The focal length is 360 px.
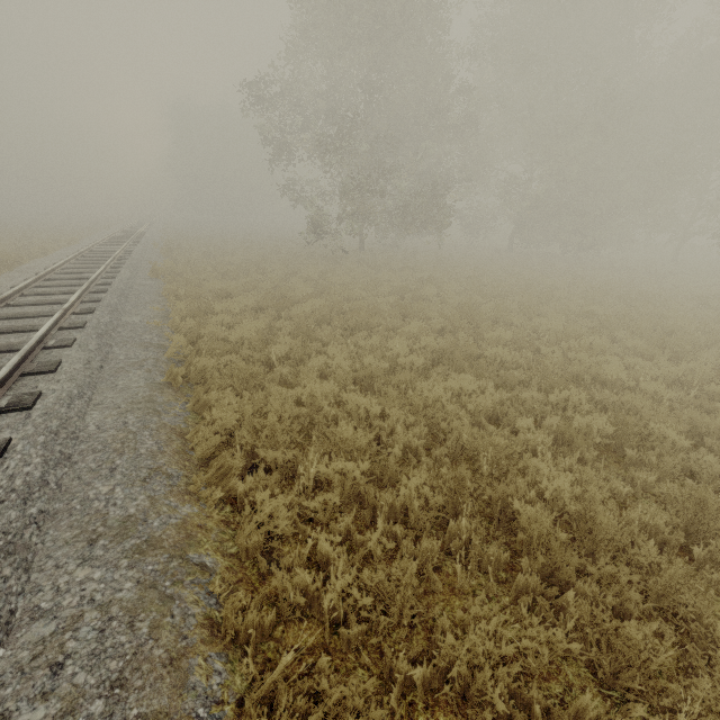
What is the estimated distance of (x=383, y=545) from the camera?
12.6 feet

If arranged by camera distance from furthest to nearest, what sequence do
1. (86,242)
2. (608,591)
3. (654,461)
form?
(86,242), (654,461), (608,591)

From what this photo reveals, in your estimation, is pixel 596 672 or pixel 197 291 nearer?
pixel 596 672

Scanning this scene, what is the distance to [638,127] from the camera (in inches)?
988

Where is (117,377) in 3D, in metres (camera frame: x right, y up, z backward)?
(-4.04, -0.29, -5.99)

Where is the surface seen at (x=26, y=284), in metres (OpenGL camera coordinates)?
(-9.64, 2.20, -10.41)

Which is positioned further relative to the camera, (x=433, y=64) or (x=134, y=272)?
(x=433, y=64)

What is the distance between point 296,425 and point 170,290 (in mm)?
9243

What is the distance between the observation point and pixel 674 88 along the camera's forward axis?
24266 millimetres

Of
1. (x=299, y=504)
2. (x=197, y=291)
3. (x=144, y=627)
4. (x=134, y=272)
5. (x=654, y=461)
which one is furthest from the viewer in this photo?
(x=134, y=272)

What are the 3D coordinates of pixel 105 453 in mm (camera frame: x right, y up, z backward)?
(-2950, -1088, -4168)

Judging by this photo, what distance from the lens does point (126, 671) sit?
7.47 feet

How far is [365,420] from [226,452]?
2.38 metres

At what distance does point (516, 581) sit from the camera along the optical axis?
3.29 metres

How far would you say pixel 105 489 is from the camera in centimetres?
365

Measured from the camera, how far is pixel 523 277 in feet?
59.7

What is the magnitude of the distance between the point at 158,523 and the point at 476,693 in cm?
295

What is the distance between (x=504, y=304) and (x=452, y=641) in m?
12.8

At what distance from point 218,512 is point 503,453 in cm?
343

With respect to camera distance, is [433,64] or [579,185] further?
[579,185]

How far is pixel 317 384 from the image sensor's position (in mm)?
6039

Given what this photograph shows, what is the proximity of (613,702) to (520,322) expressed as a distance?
9.67 metres

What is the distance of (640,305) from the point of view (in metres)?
13.6
